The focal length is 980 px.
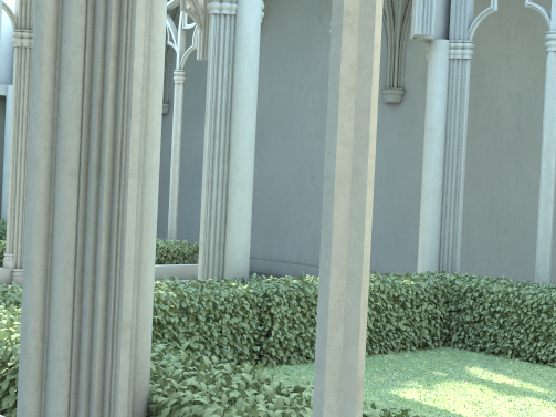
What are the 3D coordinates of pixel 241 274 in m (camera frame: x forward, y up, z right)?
(10.84, -0.73, -0.40)

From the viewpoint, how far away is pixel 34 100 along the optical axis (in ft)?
14.3

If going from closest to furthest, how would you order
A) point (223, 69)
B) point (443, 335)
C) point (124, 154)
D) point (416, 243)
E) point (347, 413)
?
1. point (347, 413)
2. point (124, 154)
3. point (223, 69)
4. point (443, 335)
5. point (416, 243)

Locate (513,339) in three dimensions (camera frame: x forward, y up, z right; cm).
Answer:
(1144, -152, 274)

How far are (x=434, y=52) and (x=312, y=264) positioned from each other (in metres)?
8.86

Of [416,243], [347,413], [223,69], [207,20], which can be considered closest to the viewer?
[347,413]

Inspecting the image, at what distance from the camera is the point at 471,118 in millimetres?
18432

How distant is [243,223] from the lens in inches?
426

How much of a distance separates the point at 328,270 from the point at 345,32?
2.61 feet

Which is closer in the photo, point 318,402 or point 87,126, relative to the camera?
point 318,402

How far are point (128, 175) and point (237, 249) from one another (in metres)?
6.53

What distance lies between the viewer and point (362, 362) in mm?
3300

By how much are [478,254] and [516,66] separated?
138 inches

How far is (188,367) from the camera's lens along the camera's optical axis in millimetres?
5465

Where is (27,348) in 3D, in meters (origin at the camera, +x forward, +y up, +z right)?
(4.37, -0.63, -1.12)

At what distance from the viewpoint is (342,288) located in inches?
130

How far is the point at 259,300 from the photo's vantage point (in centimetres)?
1022

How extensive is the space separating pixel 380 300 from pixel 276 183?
37.1 feet

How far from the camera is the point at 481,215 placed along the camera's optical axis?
1821 centimetres

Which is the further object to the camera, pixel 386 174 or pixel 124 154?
pixel 386 174

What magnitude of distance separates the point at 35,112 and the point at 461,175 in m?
9.76

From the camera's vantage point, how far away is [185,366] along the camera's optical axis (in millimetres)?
5663

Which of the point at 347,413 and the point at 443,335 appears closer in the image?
the point at 347,413
